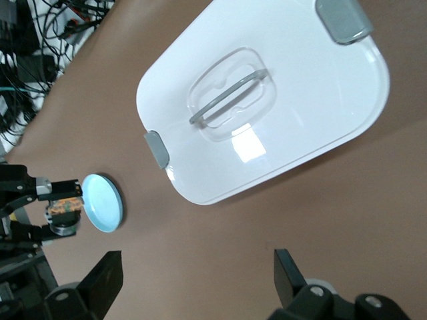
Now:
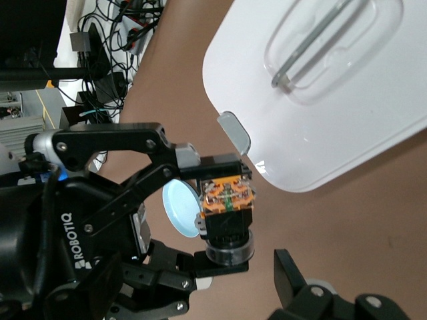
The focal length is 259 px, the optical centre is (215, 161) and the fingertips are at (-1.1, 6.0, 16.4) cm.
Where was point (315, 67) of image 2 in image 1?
[222, 115]
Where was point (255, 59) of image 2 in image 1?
[180, 97]
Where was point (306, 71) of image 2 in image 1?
[216, 116]
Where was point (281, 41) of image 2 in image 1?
[201, 88]
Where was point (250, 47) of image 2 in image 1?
[178, 86]
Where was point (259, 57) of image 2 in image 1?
[184, 96]
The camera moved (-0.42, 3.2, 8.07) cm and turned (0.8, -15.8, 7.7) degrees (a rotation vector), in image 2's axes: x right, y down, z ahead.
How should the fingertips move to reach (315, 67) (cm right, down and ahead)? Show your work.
Same point in image 1: (222, 115)
Lens distortion: small
Without the rotation = (222, 115) rotated by (-0.8, 15.8, -7.7) degrees = (289, 111)
Parallax in y = 111 - 67 = 44 px
Pixels from centre = 111 - 161 = -50 px
Depth = (focal length * move down - pixels from centre * move ahead) / parallax = (259 * 3.2 - (-50) * 8.07) / 44 = (828.8 - (-403.5)) / 44 = 1232.3 / 44 = 28.0 cm
Right of the camera ~ 11.0 cm
Down from the camera ~ -10.3 cm
Offset = (right, down, depth) - fingertips = (11.0, -10.3, 28.0) - (-1.1, 6.0, 16.4) = (12.1, -16.3, 11.6) cm
Is that point where the fingertips would close? no
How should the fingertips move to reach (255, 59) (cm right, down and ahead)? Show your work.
Same point in image 1: (180, 97)
Lens distortion: small
Without the rotation = (180, 97) rotated by (-0.8, 15.8, -7.7) degrees = (244, 101)
Parallax in y = 101 - 59 = 42 px
Pixels from centre = 101 - 161 = -60 px
Depth = (focal length * move down - pixels from centre * move ahead) / parallax = (259 * 3.2 - (-60) * 8.07) / 42 = (828.8 - (-484.2)) / 42 = 1313 / 42 = 31.3 cm
Right of the camera = (x - centre x) * depth / focal length = (255 - 215) * 31.3 / 259 = 4.8 cm
Down from the camera = (y - centre y) * depth / focal length = (59 - 161) * 31.3 / 259 = -12.3 cm
Offset = (right, down, depth) - fingertips = (4.8, -12.3, 31.3) - (-1.1, 6.0, 16.4) = (5.9, -18.3, 14.9) cm
Is that point where the fingertips would close? no
